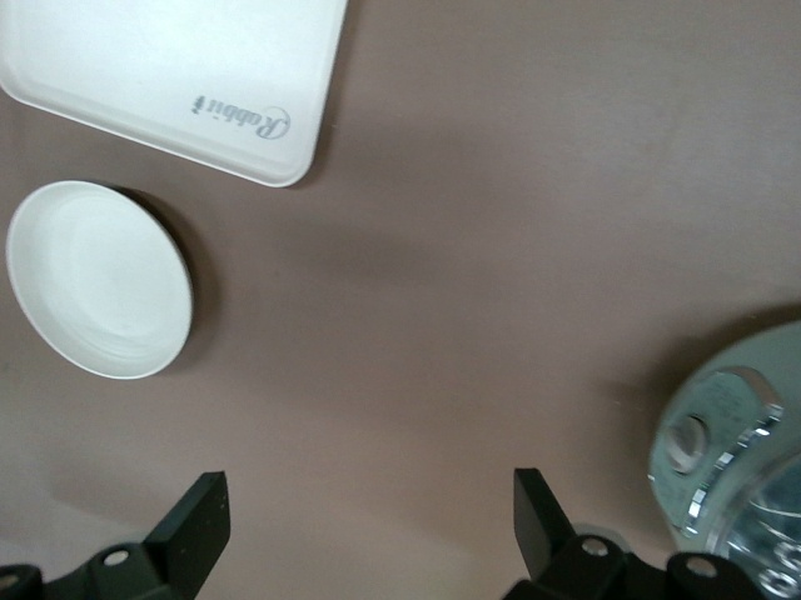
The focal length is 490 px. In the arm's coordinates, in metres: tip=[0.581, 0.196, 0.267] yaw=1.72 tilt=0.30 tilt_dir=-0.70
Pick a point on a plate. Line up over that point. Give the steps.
Plate: at (100, 278)
Going straight down, the gripper lands at: (458, 276)
Offset right in the image ≈ -0.359 m
Offset up in the image ≈ -0.016 m
Image right, in the arm's axes = (cos(yaw), sin(yaw)) = (cos(1.72), sin(1.72)) = (-0.149, 0.989)
Image up, in the arm's axes = (-sin(yaw), cos(yaw)) = (-0.989, -0.149)
Move = offset right × image right + offset up × image up = -0.359 × (-0.149, 0.989) + (-0.016) × (-0.989, -0.149) = (0.069, -0.353) m
Goal = tip + move = (0.581, 0.196) + (0.069, -0.353) = (0.650, -0.157) m
Distance to move = √(0.069² + (-0.353)²) = 0.360 m
Lined up before the move (within 0.02 m)? 0.360 ≥ 0.02, so no
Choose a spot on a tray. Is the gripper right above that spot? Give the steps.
Tray: at (175, 75)
Going straight down, the gripper lands at: (458, 276)
Offset right in the image ≈ -0.240 m
Offset up in the image ≈ 0.167 m
Image right, in the arm's axes = (cos(yaw), sin(yaw)) = (cos(1.72), sin(1.72)) = (-0.149, 0.989)
Image up, in the arm's axes = (-sin(yaw), cos(yaw)) = (-0.989, -0.149)
Move = offset right × image right + offset up × image up = -0.240 × (-0.149, 0.989) + 0.167 × (-0.989, -0.149) = (-0.129, -0.262) m
Goal = tip + move = (0.581, 0.196) + (-0.129, -0.262) = (0.452, -0.066) m
Distance to move = √((-0.129)² + (-0.262)²) = 0.292 m
Lined up (within 0.02 m)? 0.292 ≥ 0.02, so no
